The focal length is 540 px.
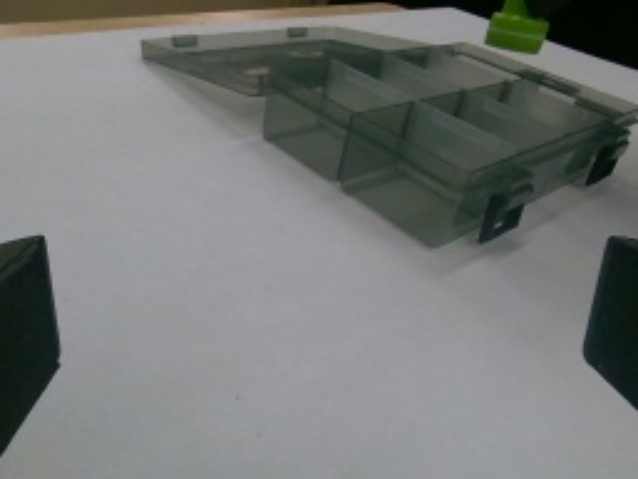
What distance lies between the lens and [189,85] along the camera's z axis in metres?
0.360

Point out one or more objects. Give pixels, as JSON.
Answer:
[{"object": "compartment box", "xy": [433, 145]}]

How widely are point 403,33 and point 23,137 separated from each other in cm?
42.9

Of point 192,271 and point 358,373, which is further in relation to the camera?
point 192,271

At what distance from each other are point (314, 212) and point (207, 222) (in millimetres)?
52

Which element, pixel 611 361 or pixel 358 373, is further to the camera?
pixel 358 373

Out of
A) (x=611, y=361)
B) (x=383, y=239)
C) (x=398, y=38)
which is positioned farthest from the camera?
(x=398, y=38)

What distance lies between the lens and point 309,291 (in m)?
0.211

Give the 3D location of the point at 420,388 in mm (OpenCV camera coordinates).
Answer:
(33, 50, 183)

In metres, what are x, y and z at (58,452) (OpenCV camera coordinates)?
(-0.069, 0.057, 0.136)

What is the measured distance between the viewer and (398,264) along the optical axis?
23.8 centimetres

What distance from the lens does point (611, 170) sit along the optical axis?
345mm

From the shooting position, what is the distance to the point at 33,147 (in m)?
0.258

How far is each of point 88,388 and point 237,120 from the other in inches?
8.25

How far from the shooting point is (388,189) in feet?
0.847

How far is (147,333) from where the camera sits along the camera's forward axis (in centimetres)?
17.6

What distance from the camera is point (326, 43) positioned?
493 mm

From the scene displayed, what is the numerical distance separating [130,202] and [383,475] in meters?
0.156
